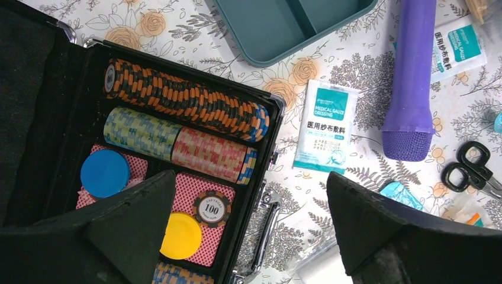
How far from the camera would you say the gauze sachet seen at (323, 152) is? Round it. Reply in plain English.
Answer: 29 cm from the camera.
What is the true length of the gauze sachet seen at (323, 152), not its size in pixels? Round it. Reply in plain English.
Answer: About 10 cm.
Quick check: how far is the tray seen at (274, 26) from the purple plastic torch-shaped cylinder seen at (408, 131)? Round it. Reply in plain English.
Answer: Close to 18 cm.
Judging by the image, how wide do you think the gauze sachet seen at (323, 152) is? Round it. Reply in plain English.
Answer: I'd put it at 6 cm.
